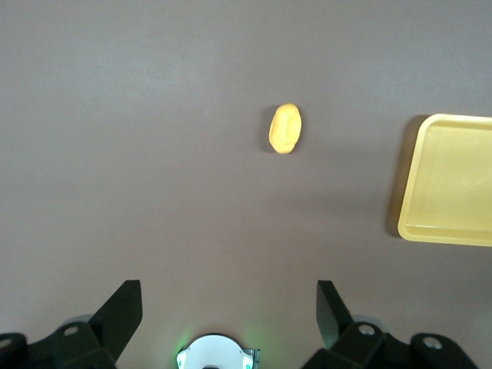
**Question:** How long do you think the potato is? No need to be exact. Reply in plain English.
**Answer:** The length of the potato is about 4 inches.

**Question:** What is the distance between the camera and the tray? No need to be exact. Reply in plain English.
**Answer:** As far as I can tell, the tray is 24 inches from the camera.

**Question:** How wide does the hand have to open to take the potato? No need to be exact. Reply in plain English.
**Answer:** Edge to edge, the potato spans 2 inches.

**Question:** Estimate the distance between the camera and the potato. No need to be exact. Reply in plain English.
**Answer:** The distance from the camera to the potato is 21 inches.

**Question:** If you stretched a string from the potato at pixel [284, 127] straight to the tray at pixel [453, 181], how long would it be? No need to be exact. Reply in plain English.
**Answer:** The actual distance between the potato and the tray is close to 15 inches.

